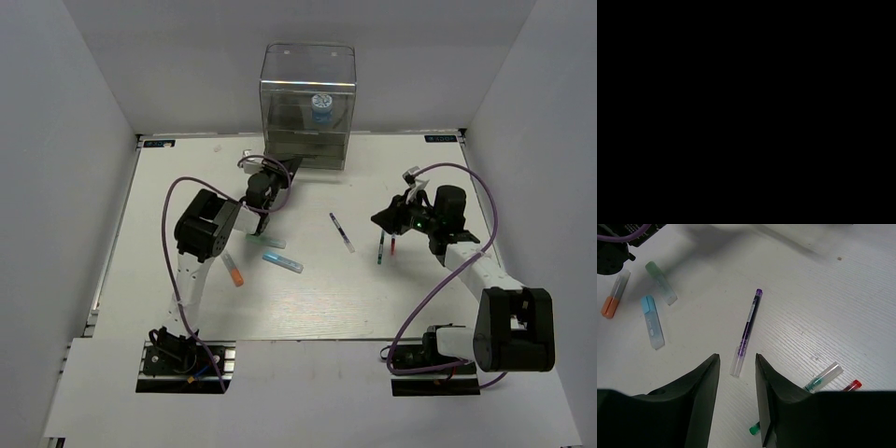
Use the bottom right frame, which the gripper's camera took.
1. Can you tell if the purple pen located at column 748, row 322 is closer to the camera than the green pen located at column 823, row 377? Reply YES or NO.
NO
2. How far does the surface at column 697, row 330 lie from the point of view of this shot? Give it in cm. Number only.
32.7
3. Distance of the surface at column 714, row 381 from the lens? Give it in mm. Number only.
130
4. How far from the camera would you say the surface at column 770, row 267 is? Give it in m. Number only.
0.318
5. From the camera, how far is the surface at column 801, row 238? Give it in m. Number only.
0.317
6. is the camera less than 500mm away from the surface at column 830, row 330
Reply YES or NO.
YES
